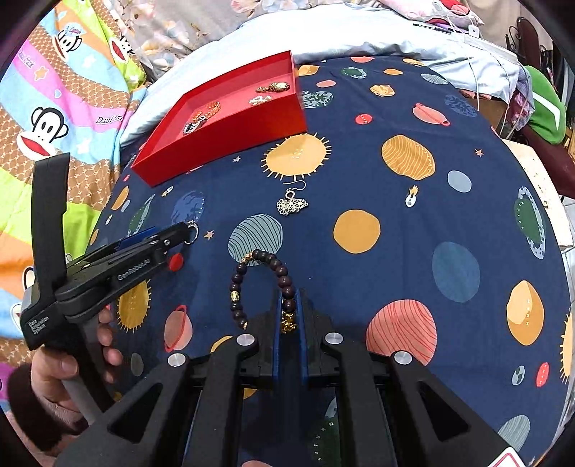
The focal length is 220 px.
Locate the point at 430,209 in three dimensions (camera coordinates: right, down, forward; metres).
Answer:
(0.107, -0.025, 0.143)

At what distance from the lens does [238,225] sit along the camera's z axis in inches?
7.62

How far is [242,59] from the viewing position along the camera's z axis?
0.399 meters

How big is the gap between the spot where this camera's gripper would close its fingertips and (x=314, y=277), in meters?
0.029

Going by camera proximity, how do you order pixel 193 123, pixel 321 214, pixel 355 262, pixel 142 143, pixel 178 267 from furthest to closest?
pixel 142 143 → pixel 193 123 → pixel 178 267 → pixel 321 214 → pixel 355 262

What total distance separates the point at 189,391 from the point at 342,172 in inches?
7.33

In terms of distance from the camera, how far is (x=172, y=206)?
0.243 metres

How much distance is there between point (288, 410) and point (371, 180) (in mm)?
182

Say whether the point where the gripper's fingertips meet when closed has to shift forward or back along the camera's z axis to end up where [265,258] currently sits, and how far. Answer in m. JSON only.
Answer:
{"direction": "forward", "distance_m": 0.023}

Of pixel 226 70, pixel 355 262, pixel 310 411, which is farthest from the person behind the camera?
pixel 226 70

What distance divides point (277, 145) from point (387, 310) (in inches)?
7.64

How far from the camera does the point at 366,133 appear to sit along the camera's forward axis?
19.8 centimetres

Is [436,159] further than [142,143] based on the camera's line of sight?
No

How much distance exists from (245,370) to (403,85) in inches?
14.24

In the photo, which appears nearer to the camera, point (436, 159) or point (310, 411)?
point (310, 411)

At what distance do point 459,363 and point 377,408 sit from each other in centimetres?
9.7

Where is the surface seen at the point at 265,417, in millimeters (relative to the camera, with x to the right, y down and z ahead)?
(-15, 116, 113)

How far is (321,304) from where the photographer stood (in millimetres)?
140

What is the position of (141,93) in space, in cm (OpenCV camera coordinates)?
(-60.1, -60.7, 60.4)

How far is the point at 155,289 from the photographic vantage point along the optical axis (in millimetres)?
192

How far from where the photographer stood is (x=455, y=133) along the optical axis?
0.166 m

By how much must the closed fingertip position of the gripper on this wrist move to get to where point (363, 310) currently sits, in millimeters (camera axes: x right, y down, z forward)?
(45, 7, 0)

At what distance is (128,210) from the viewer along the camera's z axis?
11.32 inches

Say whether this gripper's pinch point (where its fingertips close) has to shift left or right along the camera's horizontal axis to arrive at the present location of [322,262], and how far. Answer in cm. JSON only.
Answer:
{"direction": "right", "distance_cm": 2.2}

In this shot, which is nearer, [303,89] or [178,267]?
[178,267]

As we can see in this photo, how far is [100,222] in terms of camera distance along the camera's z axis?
0.322 metres

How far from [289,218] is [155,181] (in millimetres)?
226
